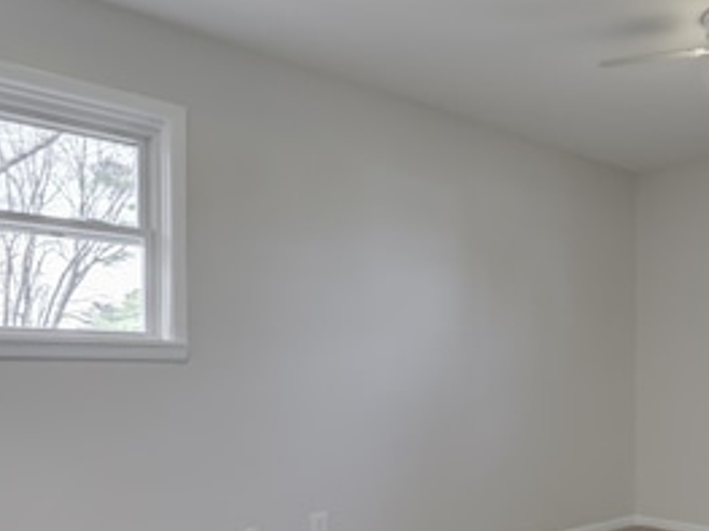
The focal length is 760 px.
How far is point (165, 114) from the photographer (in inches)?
142

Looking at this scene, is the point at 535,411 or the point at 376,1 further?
the point at 535,411

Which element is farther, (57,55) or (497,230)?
(497,230)

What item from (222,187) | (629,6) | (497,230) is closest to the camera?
(629,6)

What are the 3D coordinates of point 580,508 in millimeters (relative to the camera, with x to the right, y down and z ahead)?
(1508, 1622, 4759)

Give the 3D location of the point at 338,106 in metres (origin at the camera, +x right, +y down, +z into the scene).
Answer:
(-0.03, -0.77, 4.10)

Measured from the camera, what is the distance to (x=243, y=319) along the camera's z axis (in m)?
3.69

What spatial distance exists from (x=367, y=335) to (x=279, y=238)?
0.67m

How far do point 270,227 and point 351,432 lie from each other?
3.53 ft

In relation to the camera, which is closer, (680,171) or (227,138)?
(227,138)

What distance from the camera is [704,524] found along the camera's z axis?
453cm

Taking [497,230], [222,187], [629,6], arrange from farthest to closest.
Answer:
[497,230] > [222,187] > [629,6]

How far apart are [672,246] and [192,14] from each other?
327cm

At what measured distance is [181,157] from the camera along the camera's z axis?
3620mm

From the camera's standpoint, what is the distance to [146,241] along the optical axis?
3.58m

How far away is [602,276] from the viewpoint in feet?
16.7

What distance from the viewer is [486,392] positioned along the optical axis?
14.6 ft

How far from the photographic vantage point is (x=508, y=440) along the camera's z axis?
4.50m

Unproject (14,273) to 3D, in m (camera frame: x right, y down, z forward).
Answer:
(-1.23, 0.07, 3.31)

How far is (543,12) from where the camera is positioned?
319cm

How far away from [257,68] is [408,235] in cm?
108

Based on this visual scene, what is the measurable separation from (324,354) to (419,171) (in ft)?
3.87

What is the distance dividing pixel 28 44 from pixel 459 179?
213 centimetres
